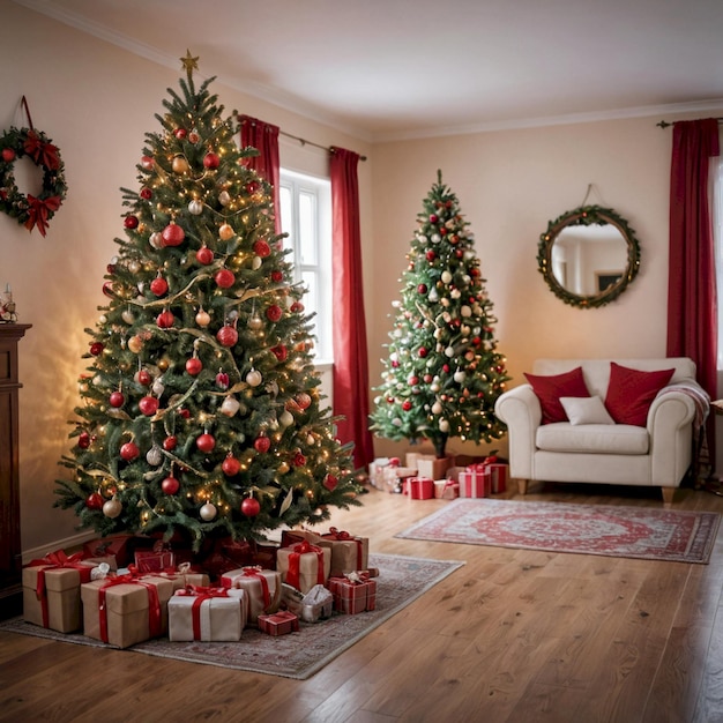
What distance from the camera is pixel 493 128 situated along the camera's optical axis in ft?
25.0

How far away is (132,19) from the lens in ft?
16.0

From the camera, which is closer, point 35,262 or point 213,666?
point 213,666

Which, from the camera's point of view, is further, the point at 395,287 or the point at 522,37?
the point at 395,287

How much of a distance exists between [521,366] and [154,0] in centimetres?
432

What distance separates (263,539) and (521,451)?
8.92 ft

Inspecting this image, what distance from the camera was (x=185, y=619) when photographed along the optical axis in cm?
353

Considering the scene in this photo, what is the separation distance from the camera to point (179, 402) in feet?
13.5

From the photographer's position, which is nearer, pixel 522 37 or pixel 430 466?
pixel 522 37

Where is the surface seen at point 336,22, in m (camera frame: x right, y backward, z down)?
(-0.14, -4.96, -1.85)

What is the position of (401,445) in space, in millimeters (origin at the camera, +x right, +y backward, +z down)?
(355, -8094, 746)

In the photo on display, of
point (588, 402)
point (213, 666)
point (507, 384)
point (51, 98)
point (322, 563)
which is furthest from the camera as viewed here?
point (507, 384)

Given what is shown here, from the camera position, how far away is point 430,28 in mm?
5086

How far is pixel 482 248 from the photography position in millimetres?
7750

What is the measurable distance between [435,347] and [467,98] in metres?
1.87

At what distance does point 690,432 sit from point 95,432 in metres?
4.18

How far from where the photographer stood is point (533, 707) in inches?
112

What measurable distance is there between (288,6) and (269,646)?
3169 millimetres

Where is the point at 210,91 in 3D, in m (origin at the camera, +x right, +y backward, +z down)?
(-0.98, -5.94, -1.76)

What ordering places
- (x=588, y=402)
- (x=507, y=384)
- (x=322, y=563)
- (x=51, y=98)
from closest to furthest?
1. (x=322, y=563)
2. (x=51, y=98)
3. (x=588, y=402)
4. (x=507, y=384)

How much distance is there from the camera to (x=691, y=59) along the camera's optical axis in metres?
5.79

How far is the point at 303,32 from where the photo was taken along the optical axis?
203 inches

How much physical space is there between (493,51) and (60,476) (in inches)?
140
